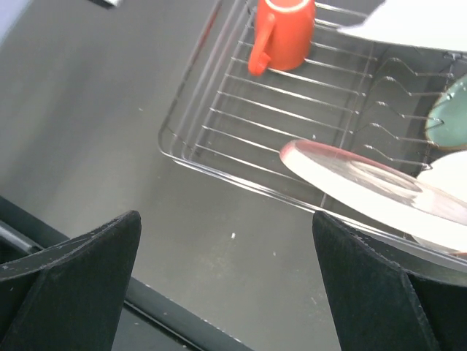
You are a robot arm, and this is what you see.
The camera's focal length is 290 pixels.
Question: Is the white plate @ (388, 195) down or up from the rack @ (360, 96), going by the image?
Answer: down

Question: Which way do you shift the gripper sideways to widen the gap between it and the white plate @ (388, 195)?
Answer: left

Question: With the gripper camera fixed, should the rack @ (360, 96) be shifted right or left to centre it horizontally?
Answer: left

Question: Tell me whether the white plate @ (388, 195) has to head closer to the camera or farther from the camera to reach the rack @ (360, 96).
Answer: farther

